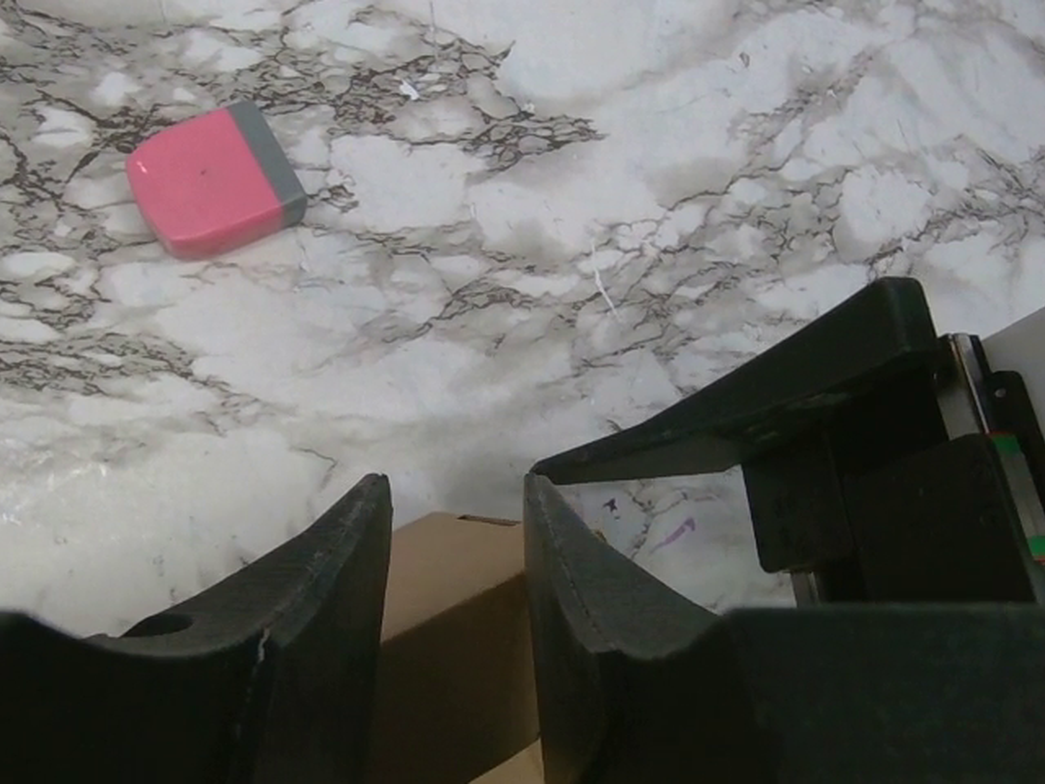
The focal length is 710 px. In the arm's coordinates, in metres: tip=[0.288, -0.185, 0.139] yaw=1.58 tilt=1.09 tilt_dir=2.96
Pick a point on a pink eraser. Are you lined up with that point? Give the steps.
Pink eraser: at (211, 175)
Where the gripper would land if it went straight down: (352, 510)
Error right in the picture: about -0.057 m
Error up in the picture: about 0.113 m
Picture right, in the arm's axes = (cos(yaw), sin(yaw)) = (cos(1.58), sin(1.58)) = (-0.009, 1.000)
Picture up, in the arm's axes = (-sin(yaw), cos(yaw)) = (-1.000, -0.009)
Move = error right * picture right + error up * picture up = -0.057 * (-0.009, 1.000) + 0.113 * (-1.000, -0.009) = (-0.112, -0.058) m
Target = tip + move = (0.288, -0.185) + (-0.112, -0.058) = (0.176, -0.243) m
Length of the move = sqrt((-0.112)^2 + (-0.058)^2) = 0.126 m
Lined up (within 0.02 m)? 0.126 >= 0.02, so no
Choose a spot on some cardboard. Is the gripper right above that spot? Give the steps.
Cardboard: at (456, 681)
Where the gripper would land if it went straight down: (352, 510)
Error right in the picture: about -0.002 m
Error up in the picture: about -0.037 m
Picture right, in the arm's axes = (cos(yaw), sin(yaw)) = (cos(1.58), sin(1.58)) = (-0.009, 1.000)
Picture up, in the arm's axes = (-sin(yaw), cos(yaw)) = (-1.000, -0.009)
Move = error right * picture right + error up * picture up = -0.002 * (-0.009, 1.000) + (-0.037) * (-1.000, -0.009) = (0.037, -0.002) m
Target = tip + move = (0.288, -0.185) + (0.037, -0.002) = (0.325, -0.187) m
Length of the move = sqrt(0.037^2 + (-0.002)^2) = 0.037 m
Lined up (within 0.02 m)? 0.037 >= 0.02, so no
